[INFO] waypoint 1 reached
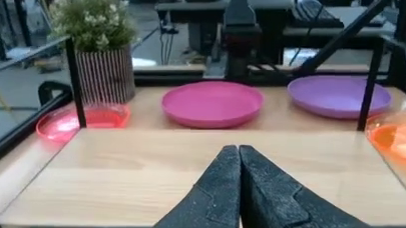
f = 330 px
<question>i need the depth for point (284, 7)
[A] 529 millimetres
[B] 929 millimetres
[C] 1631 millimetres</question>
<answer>[B] 929 millimetres</answer>
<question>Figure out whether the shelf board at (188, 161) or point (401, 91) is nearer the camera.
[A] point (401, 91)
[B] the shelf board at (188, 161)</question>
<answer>[B] the shelf board at (188, 161)</answer>
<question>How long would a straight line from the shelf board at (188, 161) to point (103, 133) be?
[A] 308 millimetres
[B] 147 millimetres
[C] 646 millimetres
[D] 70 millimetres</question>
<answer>[B] 147 millimetres</answer>
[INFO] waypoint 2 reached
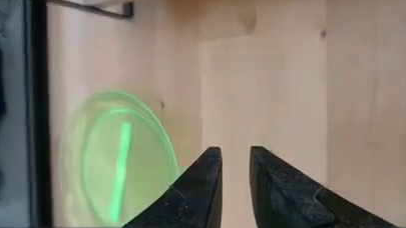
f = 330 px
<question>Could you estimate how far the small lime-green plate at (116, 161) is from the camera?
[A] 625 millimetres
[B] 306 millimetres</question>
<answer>[B] 306 millimetres</answer>
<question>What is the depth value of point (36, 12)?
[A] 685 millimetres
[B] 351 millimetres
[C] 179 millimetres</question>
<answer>[B] 351 millimetres</answer>
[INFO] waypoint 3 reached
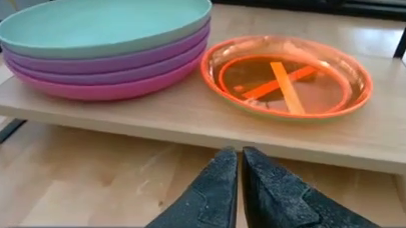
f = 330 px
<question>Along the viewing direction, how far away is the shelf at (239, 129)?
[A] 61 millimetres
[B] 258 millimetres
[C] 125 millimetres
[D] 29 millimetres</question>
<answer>[B] 258 millimetres</answer>
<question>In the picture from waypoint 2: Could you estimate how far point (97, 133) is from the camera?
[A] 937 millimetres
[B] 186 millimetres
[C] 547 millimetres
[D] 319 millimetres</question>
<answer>[D] 319 millimetres</answer>
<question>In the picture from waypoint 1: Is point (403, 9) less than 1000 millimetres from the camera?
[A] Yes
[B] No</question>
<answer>[A] Yes</answer>
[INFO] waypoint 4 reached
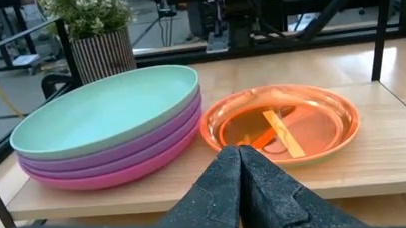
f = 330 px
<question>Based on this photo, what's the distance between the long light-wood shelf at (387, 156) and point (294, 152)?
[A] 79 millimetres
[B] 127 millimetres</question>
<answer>[A] 79 millimetres</answer>
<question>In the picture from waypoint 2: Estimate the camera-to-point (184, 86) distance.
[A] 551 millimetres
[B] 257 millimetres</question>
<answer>[B] 257 millimetres</answer>
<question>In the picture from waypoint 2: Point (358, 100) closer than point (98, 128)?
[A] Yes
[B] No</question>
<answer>[A] Yes</answer>
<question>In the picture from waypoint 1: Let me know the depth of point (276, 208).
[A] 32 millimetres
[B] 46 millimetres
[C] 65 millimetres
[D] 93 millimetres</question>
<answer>[C] 65 millimetres</answer>
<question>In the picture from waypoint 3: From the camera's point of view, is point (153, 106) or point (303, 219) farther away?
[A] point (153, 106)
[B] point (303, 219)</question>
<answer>[A] point (153, 106)</answer>
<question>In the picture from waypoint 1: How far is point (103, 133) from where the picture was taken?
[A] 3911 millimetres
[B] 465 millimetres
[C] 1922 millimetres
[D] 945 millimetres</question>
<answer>[B] 465 millimetres</answer>
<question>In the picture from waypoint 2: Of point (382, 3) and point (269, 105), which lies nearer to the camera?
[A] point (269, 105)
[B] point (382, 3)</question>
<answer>[B] point (382, 3)</answer>
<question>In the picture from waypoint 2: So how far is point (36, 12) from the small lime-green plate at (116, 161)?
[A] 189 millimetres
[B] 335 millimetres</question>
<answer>[A] 189 millimetres</answer>
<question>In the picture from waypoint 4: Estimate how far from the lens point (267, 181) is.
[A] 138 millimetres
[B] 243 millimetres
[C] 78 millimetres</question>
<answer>[C] 78 millimetres</answer>
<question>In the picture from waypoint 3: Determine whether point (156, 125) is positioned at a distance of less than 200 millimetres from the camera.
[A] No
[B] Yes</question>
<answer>[A] No</answer>
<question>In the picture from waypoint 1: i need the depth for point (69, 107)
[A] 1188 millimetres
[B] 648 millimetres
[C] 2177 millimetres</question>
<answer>[B] 648 millimetres</answer>
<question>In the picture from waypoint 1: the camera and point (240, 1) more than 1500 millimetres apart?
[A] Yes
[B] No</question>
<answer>[B] No</answer>
